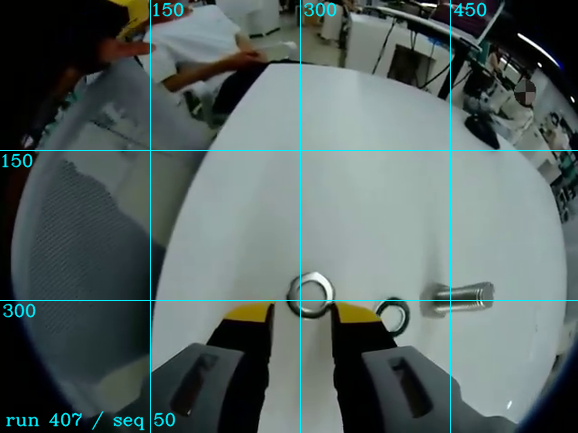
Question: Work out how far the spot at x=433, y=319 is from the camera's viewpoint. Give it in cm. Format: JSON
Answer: {"value_cm": 11.8}

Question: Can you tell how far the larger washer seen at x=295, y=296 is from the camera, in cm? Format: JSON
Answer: {"value_cm": 13.3}

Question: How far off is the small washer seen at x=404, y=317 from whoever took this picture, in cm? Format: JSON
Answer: {"value_cm": 12.2}

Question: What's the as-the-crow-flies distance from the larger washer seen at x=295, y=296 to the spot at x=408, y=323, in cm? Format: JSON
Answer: {"value_cm": 9.8}

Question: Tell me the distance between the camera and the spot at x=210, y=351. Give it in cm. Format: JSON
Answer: {"value_cm": 5.8}

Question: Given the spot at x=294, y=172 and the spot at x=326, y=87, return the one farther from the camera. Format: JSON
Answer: {"value": "spot at x=326, y=87"}

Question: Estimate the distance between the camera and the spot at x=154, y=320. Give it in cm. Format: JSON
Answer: {"value_cm": 12.2}

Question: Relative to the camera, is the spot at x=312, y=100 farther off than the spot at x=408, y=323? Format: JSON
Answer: {"value": true}

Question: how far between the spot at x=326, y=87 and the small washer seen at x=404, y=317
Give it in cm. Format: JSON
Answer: {"value_cm": 31.4}

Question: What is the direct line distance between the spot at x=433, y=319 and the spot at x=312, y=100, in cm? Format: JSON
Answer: {"value_cm": 29.1}

